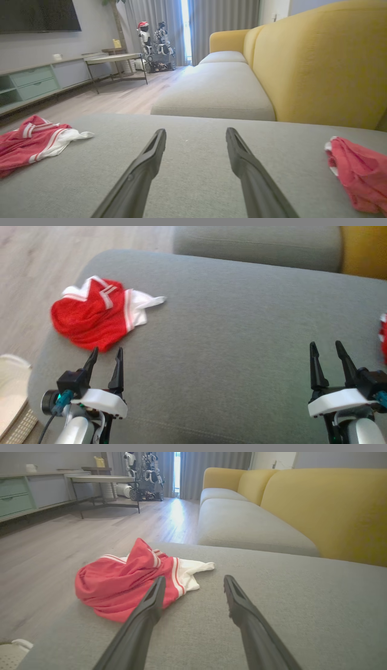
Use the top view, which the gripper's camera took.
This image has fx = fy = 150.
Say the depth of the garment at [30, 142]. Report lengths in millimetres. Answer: 351 millimetres
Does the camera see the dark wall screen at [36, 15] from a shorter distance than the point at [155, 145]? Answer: No
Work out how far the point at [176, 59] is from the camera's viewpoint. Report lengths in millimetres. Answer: 3639 millimetres
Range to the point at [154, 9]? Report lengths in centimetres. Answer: 332.1 centimetres
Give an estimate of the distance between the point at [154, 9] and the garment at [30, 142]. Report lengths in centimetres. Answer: 398.1 centimetres
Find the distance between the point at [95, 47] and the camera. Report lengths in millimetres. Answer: 2730 millimetres
